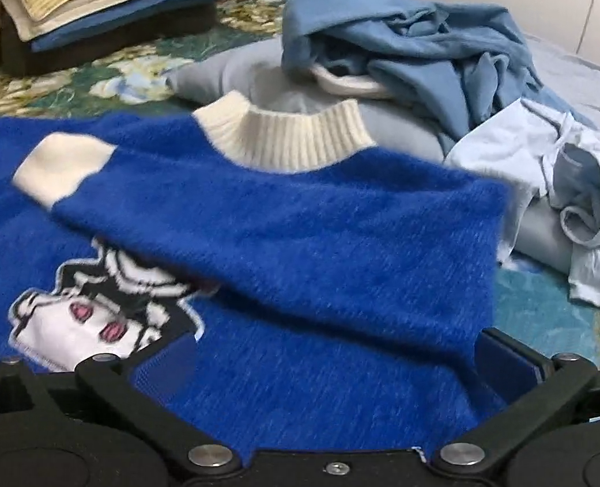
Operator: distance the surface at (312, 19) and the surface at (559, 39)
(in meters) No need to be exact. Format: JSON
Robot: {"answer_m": 1.43}
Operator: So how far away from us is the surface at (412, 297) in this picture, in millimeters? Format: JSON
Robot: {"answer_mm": 271}
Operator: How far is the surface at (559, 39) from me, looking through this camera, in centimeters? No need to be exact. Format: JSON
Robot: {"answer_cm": 128}
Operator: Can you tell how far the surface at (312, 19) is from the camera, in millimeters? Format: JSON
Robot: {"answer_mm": 380}
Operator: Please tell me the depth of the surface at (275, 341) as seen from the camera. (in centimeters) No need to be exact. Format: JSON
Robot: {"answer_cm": 25}
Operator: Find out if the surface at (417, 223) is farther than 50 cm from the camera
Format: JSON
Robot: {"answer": false}
